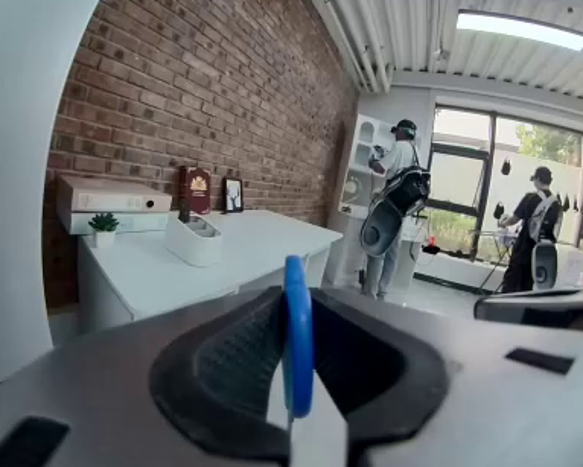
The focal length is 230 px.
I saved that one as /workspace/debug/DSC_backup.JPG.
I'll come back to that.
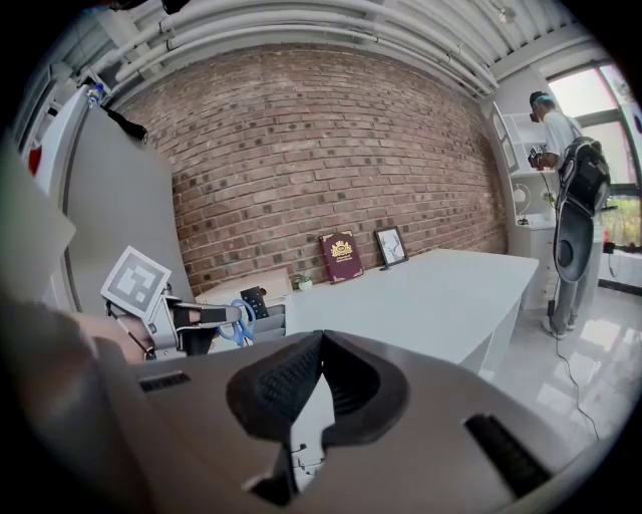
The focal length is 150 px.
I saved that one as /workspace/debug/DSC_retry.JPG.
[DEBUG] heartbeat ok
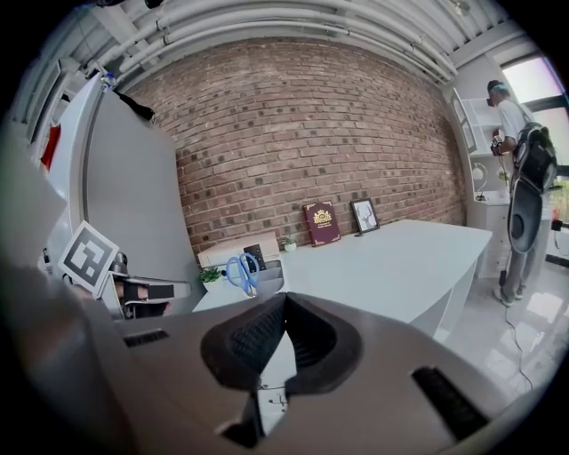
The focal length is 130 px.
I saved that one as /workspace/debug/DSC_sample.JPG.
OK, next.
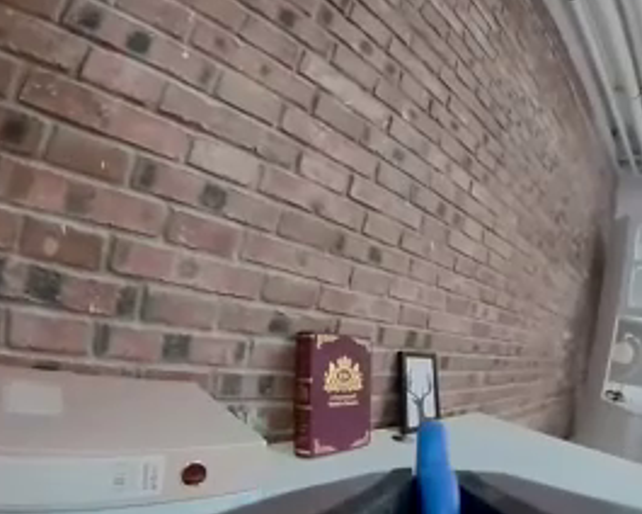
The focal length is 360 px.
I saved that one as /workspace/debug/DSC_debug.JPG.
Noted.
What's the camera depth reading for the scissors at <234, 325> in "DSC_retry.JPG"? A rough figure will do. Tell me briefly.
The scissors at <234, 325> in "DSC_retry.JPG" has a depth from the camera of 0.2m.
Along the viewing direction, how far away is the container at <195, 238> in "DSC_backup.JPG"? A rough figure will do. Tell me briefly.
Seen from the camera, the container at <195, 238> in "DSC_backup.JPG" lies at a depth of 0.6m.
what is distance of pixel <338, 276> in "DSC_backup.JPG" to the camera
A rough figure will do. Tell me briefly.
The distance between the lens and pixel <338, 276> in "DSC_backup.JPG" is 2.5m.
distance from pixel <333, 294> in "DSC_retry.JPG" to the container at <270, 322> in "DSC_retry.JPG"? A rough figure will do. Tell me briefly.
A straight line from pixel <333, 294> in "DSC_retry.JPG" to the container at <270, 322> in "DSC_retry.JPG" would be 0.3m long.
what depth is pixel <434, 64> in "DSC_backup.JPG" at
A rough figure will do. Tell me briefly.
The camera is separated from pixel <434, 64> in "DSC_backup.JPG" by 2.3m.
